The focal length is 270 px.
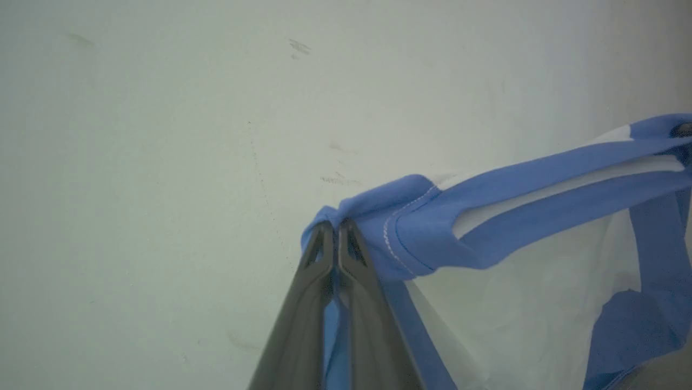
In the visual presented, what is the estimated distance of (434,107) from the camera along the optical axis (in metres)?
0.211

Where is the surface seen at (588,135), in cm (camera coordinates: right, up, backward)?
(25.8, 5.6, -27.0)

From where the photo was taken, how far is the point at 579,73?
0.249 metres

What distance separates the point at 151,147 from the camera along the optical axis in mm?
162

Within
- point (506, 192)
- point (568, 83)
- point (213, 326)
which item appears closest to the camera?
point (506, 192)

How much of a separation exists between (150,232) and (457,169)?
234 millimetres

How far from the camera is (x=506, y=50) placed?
0.220 meters

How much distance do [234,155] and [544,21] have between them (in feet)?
0.928

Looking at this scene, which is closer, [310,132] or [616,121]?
[310,132]

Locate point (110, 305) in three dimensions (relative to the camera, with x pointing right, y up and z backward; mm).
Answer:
(-155, -78, -172)

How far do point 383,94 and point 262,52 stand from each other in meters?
0.088

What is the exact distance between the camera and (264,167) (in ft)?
0.602

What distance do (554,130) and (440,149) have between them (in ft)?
0.435

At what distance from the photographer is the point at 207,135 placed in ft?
0.557

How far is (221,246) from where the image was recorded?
18.5 cm

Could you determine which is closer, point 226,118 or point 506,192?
point 506,192

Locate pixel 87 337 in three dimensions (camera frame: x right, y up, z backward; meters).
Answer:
(-0.173, -0.100, -0.171)

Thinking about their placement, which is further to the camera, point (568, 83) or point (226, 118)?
point (568, 83)

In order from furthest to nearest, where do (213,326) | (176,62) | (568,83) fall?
(568,83)
(213,326)
(176,62)

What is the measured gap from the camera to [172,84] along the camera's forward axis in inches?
6.25

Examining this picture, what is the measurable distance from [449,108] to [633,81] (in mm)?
253

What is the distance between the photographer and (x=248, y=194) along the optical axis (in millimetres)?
184

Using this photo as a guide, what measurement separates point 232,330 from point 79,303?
0.100 m
